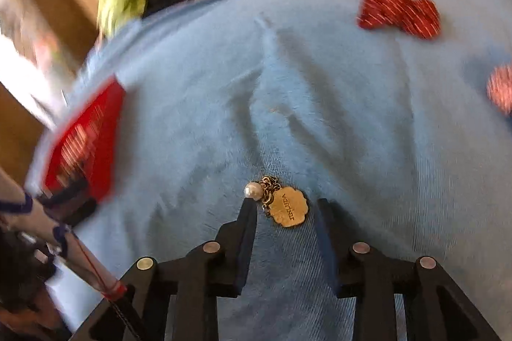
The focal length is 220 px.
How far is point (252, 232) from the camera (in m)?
0.097
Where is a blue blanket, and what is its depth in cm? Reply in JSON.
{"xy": [384, 122], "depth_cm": 14.5}
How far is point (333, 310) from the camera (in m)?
0.092
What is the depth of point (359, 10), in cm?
23.7
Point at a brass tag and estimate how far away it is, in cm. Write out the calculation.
Position in the image: (288, 208)
Edges: (283, 226), (294, 188)
Size in pixels = sqrt((294 - 283)**2 + (226 - 188)**2) = 40 px
Physical size ~ 2.4 cm
Depth = focal length * physical size / size in pixels = 220 * 2.4 / 40 = 13.2 cm
